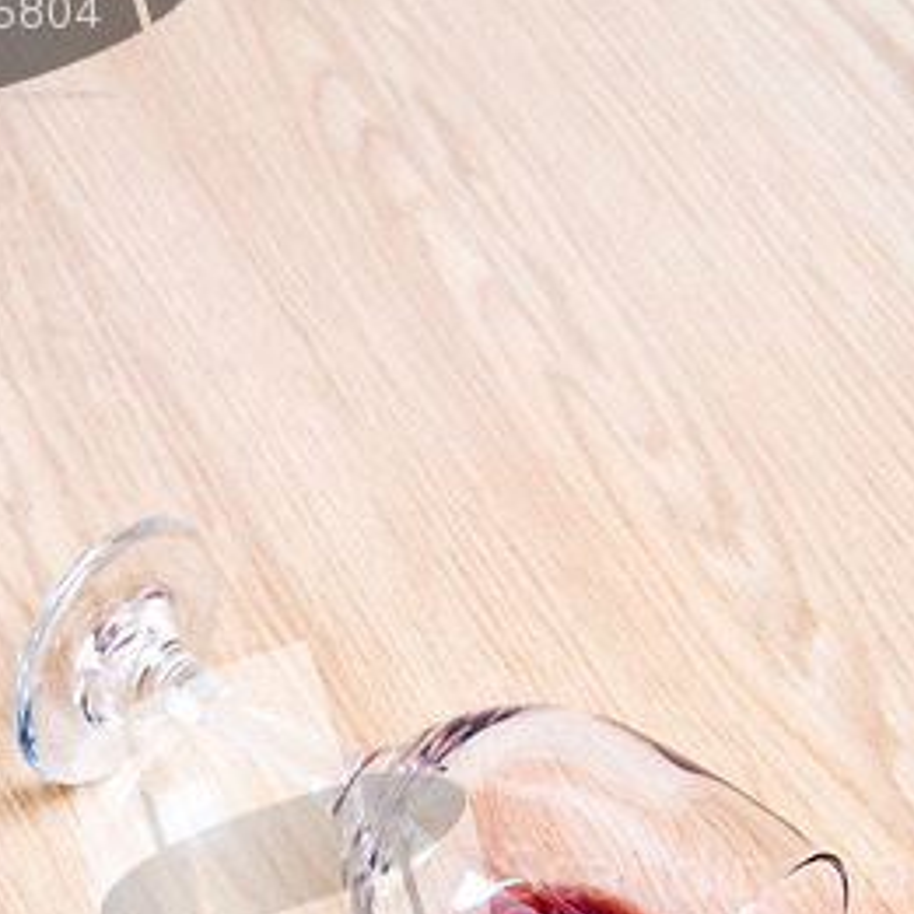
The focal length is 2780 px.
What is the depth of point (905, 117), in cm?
71.6
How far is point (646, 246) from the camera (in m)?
0.695
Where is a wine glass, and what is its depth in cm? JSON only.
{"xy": [509, 877], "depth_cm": 54.5}
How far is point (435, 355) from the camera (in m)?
0.675
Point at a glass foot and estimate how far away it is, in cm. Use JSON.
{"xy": [110, 646], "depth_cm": 60.3}
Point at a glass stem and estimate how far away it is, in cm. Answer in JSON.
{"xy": [260, 730], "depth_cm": 61.8}
